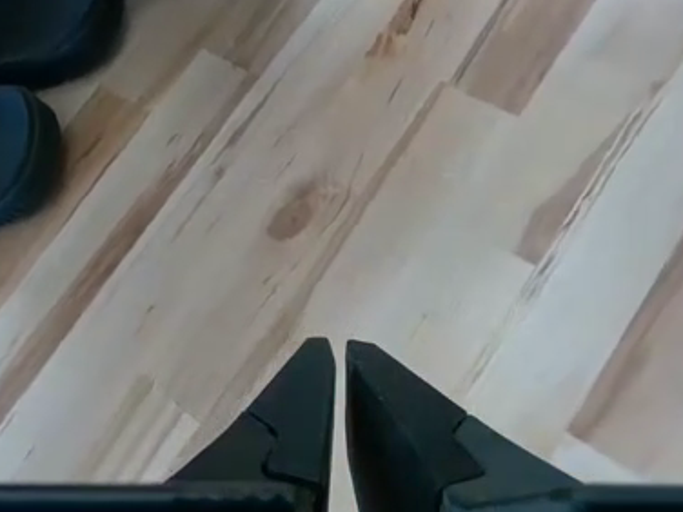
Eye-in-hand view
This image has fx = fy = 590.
Along the viewing direction, how far away is the surface at (x=487, y=218)? A rough figure will do.
Answer:
It's roughly 29cm from the lens.
Which one is less deep in the scene, the surface at (x=82, y=126) or the surface at (x=166, y=376)?
Answer:
The surface at (x=166, y=376), it seems.
Please report the distance between the lens and the surface at (x=77, y=31). A rough figure will do.
Answer:
Approximately 33cm.
Find the depth of the surface at (x=456, y=162). A rough figure will do.
Answer:
The depth is 30cm.
Is the separation between the surface at (x=667, y=57) and the camera under 20cm?
Answer:
no
What's the depth of the surface at (x=269, y=140) in this frame? A rough figure will do.
Answer:
Estimated at 32cm.
How far would I have to move to get from the surface at (x=82, y=126) to the surface at (x=487, y=218) in a straight line? A rough figure will do.
Answer:
~24cm
